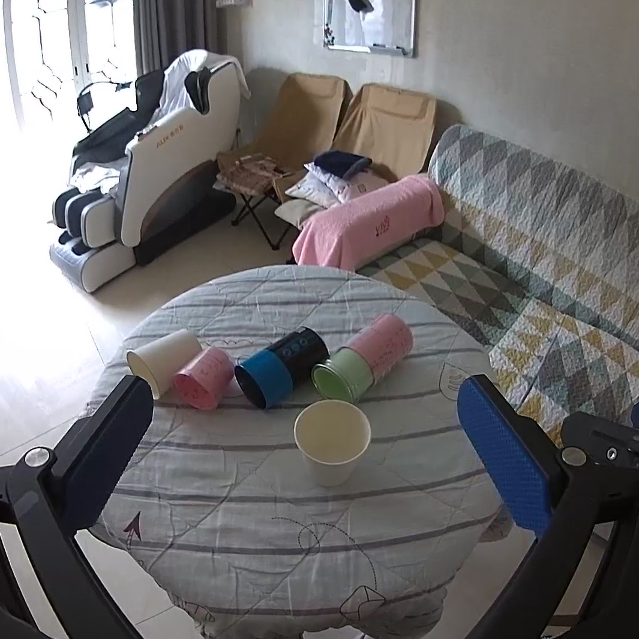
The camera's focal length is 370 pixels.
Question: The arm must reach the white paper cup at (332, 432), starting from the pink cup at (202, 381); which direction across the image is that, right or left?
a: right
b: left
Answer: a: right

Question: In Hebrew reading order, which of the white paper cup at (332, 432) or the pink cup at (202, 381) would be read first?
a: the pink cup
b: the white paper cup
Answer: b: the white paper cup

